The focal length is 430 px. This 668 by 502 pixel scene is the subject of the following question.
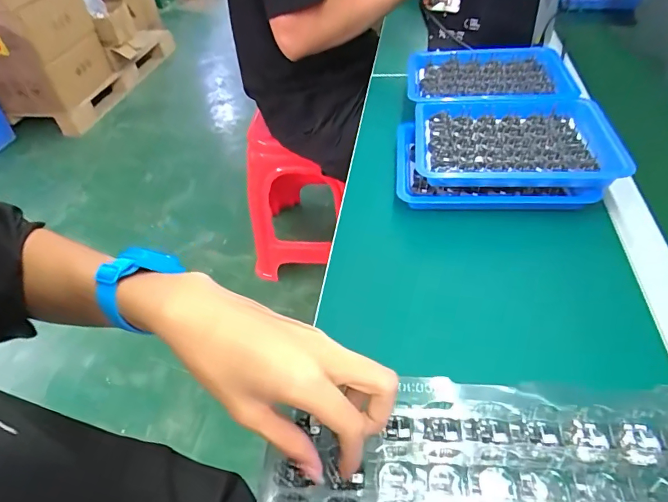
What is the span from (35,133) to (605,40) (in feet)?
7.064

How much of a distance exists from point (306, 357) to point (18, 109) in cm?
225.6

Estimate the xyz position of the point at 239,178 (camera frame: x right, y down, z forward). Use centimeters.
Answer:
(-42.2, -32.6, 194.7)

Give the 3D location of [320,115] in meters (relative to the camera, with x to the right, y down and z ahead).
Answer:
(-0.028, -0.275, 0.881)

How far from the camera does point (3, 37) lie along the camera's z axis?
5.859 feet

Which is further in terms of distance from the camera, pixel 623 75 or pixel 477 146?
pixel 623 75

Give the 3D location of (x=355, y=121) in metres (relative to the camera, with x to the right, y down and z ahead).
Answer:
(0.043, -0.266, 0.892)

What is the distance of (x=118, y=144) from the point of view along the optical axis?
6.369 feet

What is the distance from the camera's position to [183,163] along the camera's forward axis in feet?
6.457

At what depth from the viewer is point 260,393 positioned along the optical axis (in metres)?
0.251

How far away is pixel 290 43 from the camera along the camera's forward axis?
754 millimetres

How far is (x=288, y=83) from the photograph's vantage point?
83.9cm

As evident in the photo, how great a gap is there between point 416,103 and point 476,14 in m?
0.270

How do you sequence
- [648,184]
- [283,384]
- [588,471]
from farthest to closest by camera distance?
[648,184]
[588,471]
[283,384]

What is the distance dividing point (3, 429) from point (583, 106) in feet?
2.001

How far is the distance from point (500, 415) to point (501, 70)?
493mm

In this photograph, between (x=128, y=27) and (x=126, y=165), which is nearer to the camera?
(x=126, y=165)

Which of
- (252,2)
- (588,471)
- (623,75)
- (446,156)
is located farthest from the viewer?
(623,75)

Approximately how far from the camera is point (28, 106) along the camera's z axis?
189.7cm

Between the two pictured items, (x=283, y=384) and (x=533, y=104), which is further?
(x=533, y=104)

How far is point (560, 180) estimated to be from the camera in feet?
1.443

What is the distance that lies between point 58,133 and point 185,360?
2.104 meters

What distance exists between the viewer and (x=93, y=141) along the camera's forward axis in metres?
1.928
